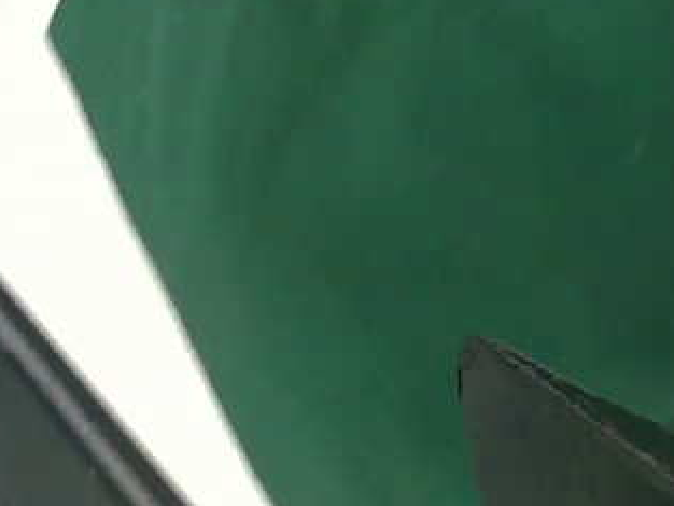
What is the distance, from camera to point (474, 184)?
9.51 inches

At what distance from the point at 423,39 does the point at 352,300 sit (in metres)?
0.082

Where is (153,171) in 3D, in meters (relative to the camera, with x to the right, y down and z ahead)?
(-0.070, -0.032, 0.314)

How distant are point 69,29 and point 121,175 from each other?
6.7cm

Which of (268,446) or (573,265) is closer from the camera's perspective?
(573,265)

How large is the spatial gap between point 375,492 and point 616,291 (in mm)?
97

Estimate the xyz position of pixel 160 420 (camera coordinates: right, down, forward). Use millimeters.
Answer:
(-81, 76, 374)

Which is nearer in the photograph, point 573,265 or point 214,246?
point 573,265

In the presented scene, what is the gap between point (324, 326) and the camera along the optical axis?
10.84 inches

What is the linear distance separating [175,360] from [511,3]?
212 mm

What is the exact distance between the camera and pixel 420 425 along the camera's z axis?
253mm

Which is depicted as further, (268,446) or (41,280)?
(41,280)

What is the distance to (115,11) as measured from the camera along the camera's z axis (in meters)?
0.317

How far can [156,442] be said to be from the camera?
0.374 meters

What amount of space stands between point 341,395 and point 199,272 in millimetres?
74

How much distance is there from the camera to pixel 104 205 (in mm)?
390

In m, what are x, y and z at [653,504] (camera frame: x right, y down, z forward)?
(0.031, 0.025, 0.088)

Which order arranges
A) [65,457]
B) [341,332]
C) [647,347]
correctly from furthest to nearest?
[65,457], [341,332], [647,347]

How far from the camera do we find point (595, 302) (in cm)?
22.0

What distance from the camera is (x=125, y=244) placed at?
382mm

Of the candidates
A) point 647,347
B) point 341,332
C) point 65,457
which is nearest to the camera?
point 647,347

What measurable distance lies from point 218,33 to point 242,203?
2.38 inches

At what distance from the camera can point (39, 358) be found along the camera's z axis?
16.79 inches
